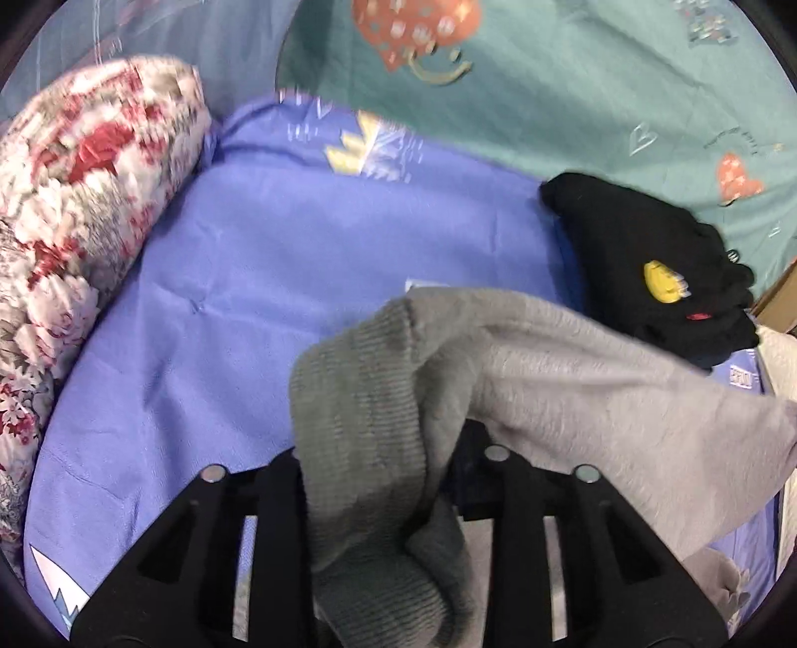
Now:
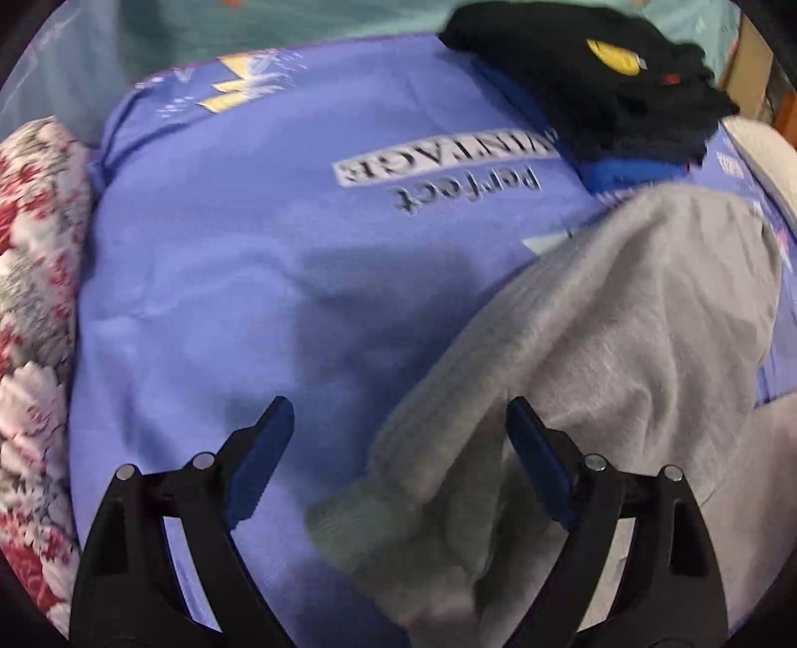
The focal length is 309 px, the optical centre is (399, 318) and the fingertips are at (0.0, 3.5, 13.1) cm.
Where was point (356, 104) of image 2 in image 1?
[444, 226]
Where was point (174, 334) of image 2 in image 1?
[222, 341]
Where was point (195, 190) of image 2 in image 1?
[286, 231]
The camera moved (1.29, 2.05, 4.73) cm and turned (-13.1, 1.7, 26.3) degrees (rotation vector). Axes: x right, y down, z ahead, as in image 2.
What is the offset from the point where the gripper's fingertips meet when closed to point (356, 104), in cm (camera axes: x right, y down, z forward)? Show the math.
Match in image 1: (444, 226)
Lens distortion: too large to triangulate
Depth ≈ 20.7 cm
Right of the camera ≈ -3.5 cm
Down from the camera ≈ -17.5 cm
Offset = (right, down, depth) − fingertips = (-3.5, -17.5, 20.7) − (0.0, 3.5, 13.1) = (-3.5, -21.0, 7.6) cm
Between the fingers? no
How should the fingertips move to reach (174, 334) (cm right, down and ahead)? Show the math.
Match in image 1: (222, 341)
Lens distortion: too large to triangulate
Depth ≈ 15.4 cm
Right of the camera ≈ -13.9 cm
Down from the camera ≈ 1.0 cm
Offset = (right, down, depth) − fingertips = (-13.9, 1.0, 15.4) − (0.0, 3.5, 13.1) = (-13.9, -2.5, 2.3) cm
Between the fingers? no
